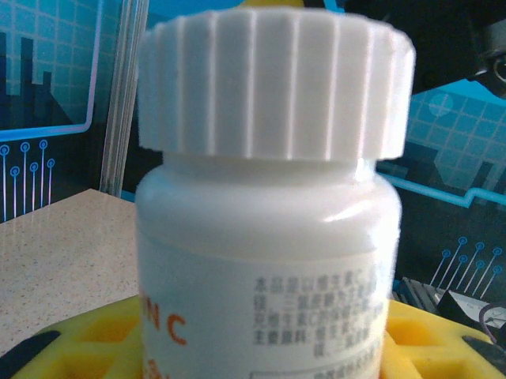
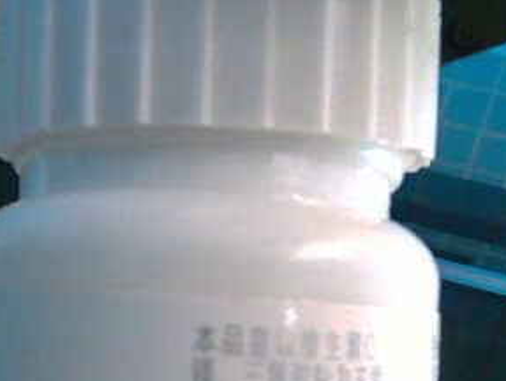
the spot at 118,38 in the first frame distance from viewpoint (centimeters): 64
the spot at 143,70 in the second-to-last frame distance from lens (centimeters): 5
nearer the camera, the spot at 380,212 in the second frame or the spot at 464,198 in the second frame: spot at 380,212 in the second frame
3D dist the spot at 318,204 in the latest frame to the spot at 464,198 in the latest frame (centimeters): 64
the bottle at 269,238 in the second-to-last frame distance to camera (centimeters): 4
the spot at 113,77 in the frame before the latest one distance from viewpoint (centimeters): 67
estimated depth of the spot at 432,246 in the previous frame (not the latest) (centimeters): 67
